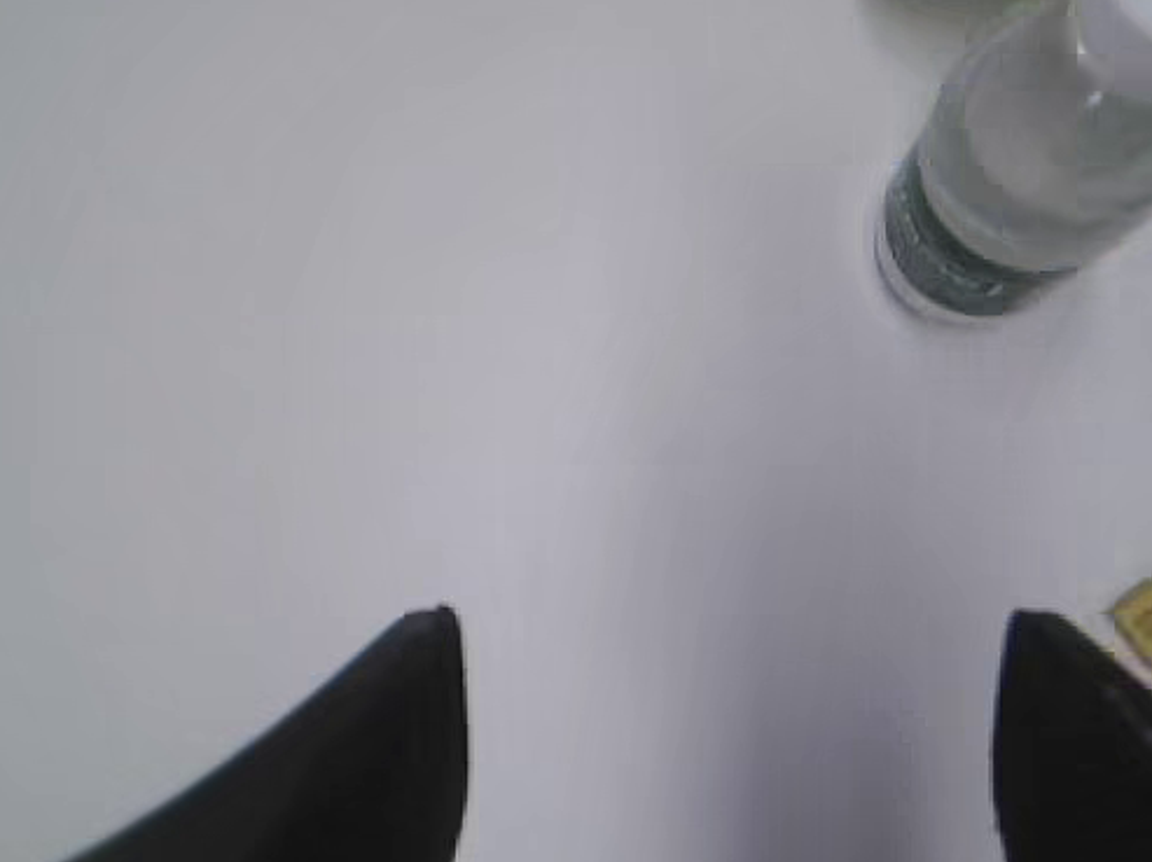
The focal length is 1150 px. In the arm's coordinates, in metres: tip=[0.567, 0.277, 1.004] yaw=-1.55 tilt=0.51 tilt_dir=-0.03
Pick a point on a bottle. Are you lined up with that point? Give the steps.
Bottle: at (1069, 122)
Where the gripper would land: (687, 599)
Error right in the picture ≈ 0.077 m
Error up in the picture ≈ 0.105 m
Picture right, in the arm's axes = (cos(yaw), sin(yaw)) = (cos(-1.55), sin(-1.55)) = (0.021, -1.000)
Picture up, in the arm's axes = (-sin(yaw), cos(yaw)) = (1.000, 0.021)
Move = error right × picture right + error up × picture up = 0.077 × (0.021, -1.000) + 0.105 × (1.000, 0.021) = (0.107, -0.075) m
Goal = tip + move = (0.567, 0.277) + (0.107, -0.075) = (0.674, 0.202) m
Length of the move = √(0.107² + (-0.075)²) = 0.131 m
Lined up (within 0.02 m)? 0.131 ≥ 0.02, so no
